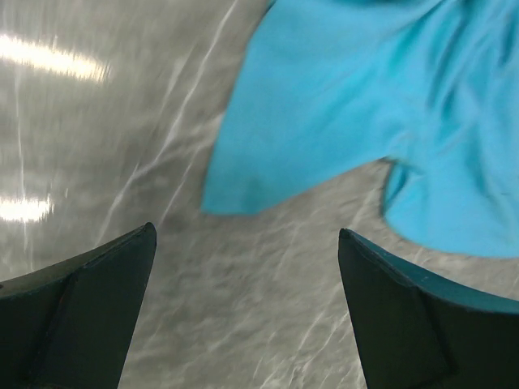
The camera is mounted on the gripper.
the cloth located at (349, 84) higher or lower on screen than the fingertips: higher
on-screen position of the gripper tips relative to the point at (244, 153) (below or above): below
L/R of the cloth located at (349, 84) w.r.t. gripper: right
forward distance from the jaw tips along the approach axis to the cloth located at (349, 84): 15 cm
